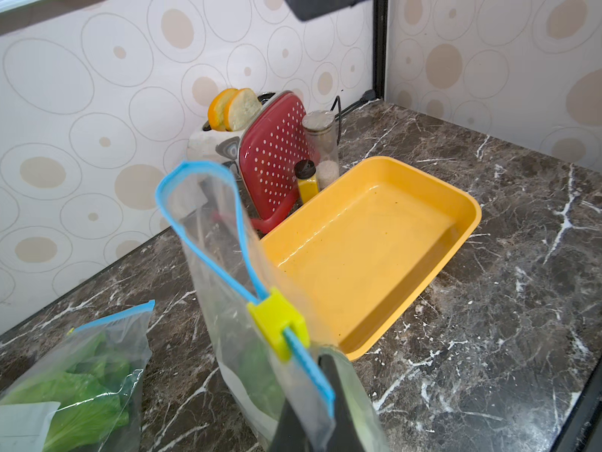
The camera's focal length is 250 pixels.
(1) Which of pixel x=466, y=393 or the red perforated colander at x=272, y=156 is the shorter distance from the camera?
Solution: Pixel x=466, y=393.
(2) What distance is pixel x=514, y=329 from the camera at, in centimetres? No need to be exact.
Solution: 35 centimetres.
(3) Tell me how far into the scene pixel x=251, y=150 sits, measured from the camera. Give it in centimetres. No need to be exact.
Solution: 45 centimetres.
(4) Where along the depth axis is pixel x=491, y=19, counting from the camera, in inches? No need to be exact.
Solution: 21 inches.
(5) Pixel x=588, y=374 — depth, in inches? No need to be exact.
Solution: 12 inches.
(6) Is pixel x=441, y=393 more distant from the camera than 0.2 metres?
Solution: Yes.
